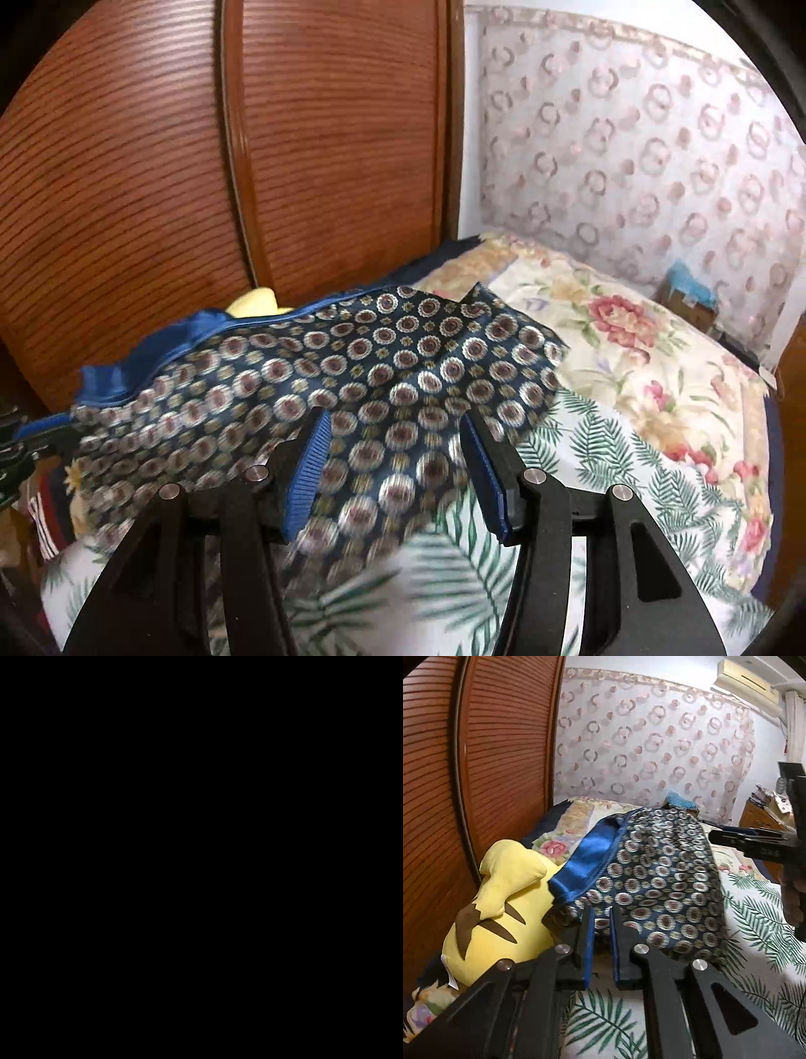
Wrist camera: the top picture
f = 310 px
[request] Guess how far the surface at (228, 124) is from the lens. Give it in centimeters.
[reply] 44.2 cm
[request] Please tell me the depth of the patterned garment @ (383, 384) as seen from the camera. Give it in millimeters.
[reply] 167 mm
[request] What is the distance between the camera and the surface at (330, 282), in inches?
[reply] 33.2 in
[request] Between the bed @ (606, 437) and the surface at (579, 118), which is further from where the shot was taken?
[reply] The surface at (579, 118)
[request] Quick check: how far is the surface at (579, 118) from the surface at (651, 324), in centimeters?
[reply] 119.0 cm
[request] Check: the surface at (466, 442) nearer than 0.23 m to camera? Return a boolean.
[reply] True
